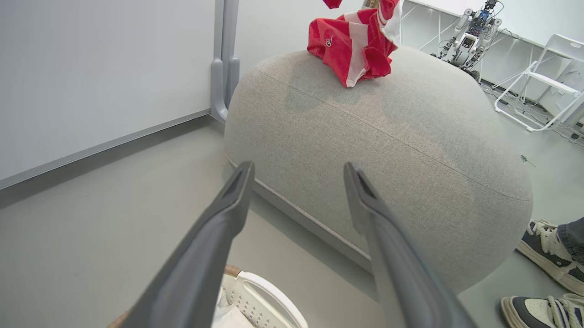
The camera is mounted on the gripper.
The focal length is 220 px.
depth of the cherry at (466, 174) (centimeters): Not in frame
grey seat (x, y): (387, 150)
depth of the spot at (62, 187) (centimeters): 47.3
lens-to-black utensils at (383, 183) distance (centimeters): Not in the image
the spot at (157, 198) distance to camera (centimeters): 51.3
